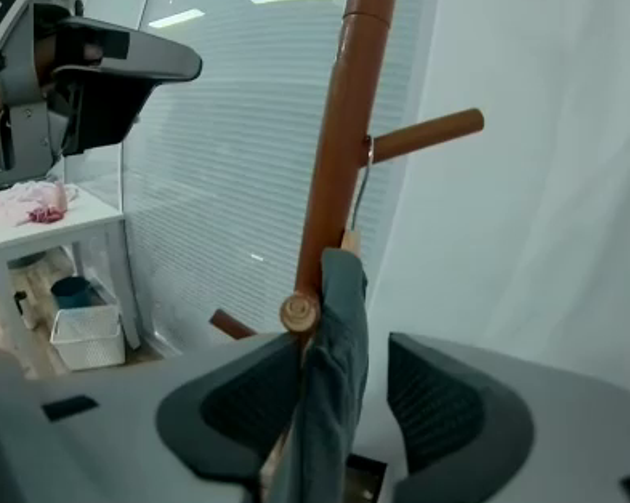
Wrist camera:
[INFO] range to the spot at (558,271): 13.4 inches
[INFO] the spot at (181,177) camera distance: 26.3 inches
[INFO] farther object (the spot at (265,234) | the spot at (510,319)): the spot at (265,234)
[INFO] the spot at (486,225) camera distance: 15.4 inches
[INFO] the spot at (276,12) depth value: 16.4 inches
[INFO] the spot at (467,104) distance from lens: 13.2 inches
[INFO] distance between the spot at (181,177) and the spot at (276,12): 20.6 inches
